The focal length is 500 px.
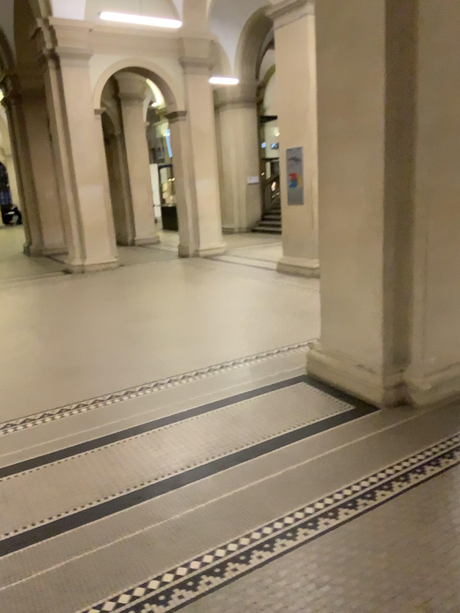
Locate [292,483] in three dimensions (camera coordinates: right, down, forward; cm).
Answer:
(33, 96, 262)

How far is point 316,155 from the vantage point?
3.71 meters

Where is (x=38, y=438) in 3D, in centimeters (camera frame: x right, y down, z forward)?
(-124, 90, 329)

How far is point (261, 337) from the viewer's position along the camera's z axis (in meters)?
5.00

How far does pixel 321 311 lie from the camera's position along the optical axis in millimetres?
3902

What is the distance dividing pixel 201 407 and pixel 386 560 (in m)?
1.79

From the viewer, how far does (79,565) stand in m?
2.13

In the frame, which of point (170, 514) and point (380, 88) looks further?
point (380, 88)

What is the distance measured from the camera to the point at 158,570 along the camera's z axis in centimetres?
208

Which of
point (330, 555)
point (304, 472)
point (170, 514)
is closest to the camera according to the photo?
point (330, 555)

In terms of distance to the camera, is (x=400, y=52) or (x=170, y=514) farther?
(x=400, y=52)

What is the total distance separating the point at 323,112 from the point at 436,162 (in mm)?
894

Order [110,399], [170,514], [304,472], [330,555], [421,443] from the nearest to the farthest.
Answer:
[330,555] < [170,514] < [304,472] < [421,443] < [110,399]

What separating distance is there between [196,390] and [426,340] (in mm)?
1720

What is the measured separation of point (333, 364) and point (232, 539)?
73.5 inches

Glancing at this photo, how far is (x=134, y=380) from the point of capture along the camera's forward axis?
4.17 metres

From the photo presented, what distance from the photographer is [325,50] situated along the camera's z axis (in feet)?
11.4

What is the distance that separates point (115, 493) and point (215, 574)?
814 mm

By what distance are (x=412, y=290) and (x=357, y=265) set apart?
0.41 meters

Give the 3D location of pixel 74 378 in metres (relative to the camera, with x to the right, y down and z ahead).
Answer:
(-1.32, 0.67, 4.29)

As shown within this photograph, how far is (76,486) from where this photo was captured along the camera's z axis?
2719 millimetres

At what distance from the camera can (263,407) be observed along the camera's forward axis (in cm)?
356

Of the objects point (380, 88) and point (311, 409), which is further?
point (311, 409)
